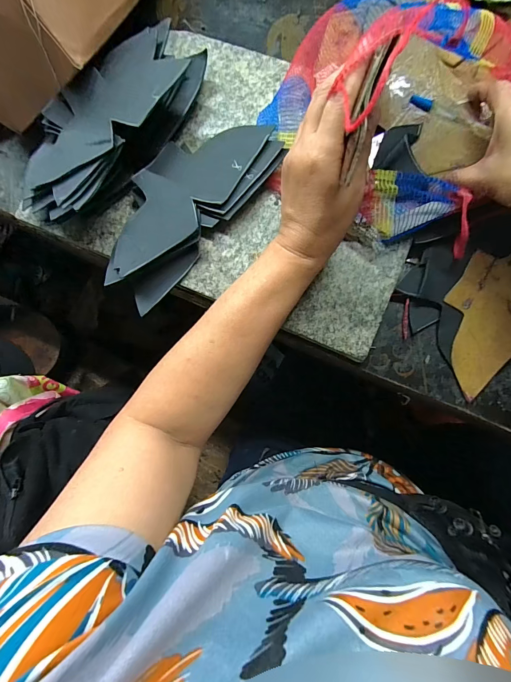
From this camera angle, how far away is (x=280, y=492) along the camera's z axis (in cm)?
29.4

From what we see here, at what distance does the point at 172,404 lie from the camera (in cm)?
26.9

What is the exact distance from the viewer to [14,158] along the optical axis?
380 millimetres

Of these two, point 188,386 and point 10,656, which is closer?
point 10,656

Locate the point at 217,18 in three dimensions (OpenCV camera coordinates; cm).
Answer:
(-4.6, -38.7, 38.3)

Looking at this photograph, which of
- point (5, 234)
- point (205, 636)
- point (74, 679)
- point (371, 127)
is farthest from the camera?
point (5, 234)

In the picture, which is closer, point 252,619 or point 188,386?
point 252,619

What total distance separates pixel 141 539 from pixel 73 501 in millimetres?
52

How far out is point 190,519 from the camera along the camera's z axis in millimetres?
243

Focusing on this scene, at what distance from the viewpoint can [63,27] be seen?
27.6 cm

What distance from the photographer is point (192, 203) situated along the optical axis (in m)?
0.315

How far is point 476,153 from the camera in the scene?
294mm

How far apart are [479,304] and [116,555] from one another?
35.7 cm

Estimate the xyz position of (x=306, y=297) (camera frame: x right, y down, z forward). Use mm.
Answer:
(51, -44, 318)

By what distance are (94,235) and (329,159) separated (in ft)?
0.827

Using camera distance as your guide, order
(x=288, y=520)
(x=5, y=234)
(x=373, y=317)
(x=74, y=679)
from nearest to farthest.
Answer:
(x=74, y=679) → (x=288, y=520) → (x=373, y=317) → (x=5, y=234)

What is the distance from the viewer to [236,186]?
31.3 centimetres

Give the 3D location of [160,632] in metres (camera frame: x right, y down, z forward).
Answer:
(-0.046, 0.141, 0.154)

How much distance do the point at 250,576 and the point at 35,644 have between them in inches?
4.79

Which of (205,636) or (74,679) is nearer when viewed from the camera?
(74,679)

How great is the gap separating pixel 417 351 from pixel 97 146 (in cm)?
36.5

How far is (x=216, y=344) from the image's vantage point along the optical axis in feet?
0.906

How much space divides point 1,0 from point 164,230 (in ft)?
0.695
